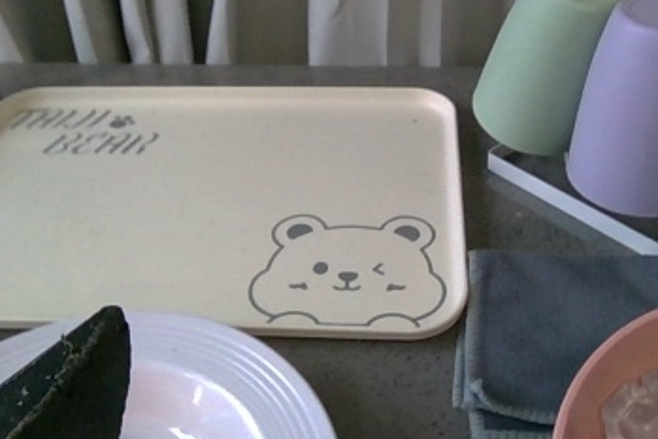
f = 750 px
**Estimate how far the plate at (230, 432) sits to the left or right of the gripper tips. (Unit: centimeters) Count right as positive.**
-7.6

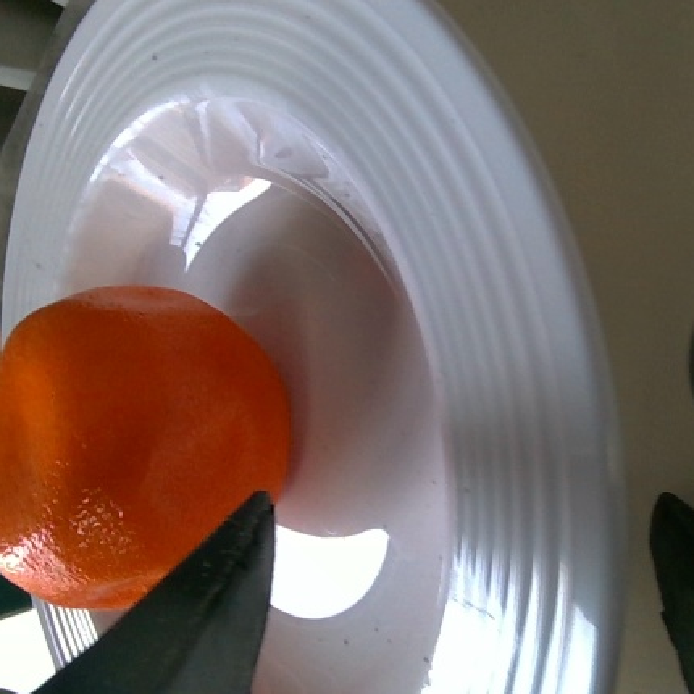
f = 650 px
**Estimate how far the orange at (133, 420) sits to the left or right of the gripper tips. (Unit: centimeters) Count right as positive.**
-6.1

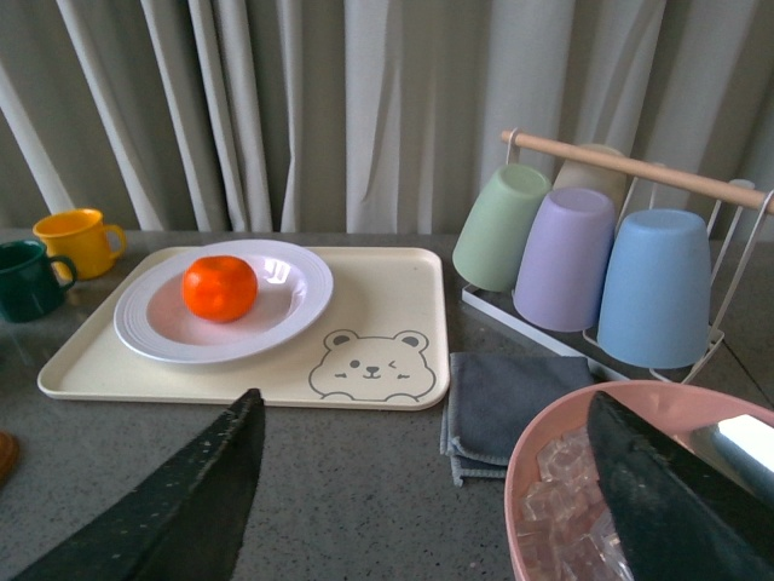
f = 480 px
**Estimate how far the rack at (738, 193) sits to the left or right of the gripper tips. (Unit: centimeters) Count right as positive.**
25.2

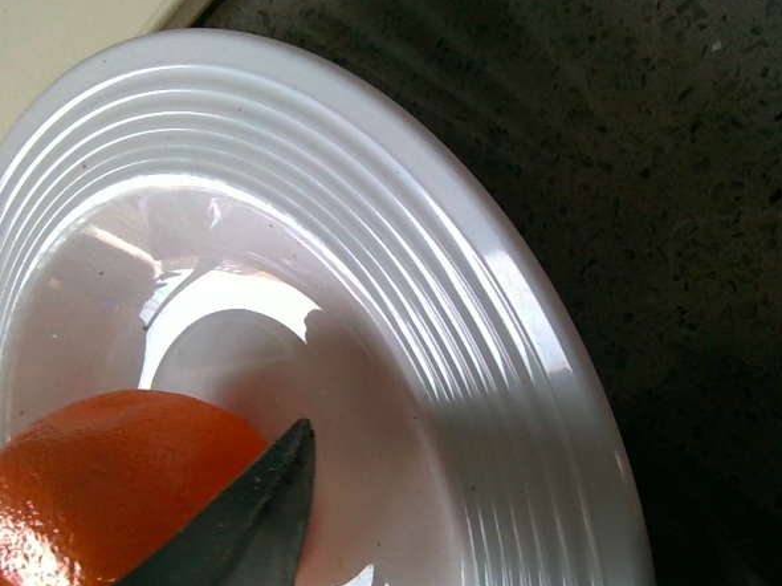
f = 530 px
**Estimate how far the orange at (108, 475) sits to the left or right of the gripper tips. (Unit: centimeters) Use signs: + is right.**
-6.8

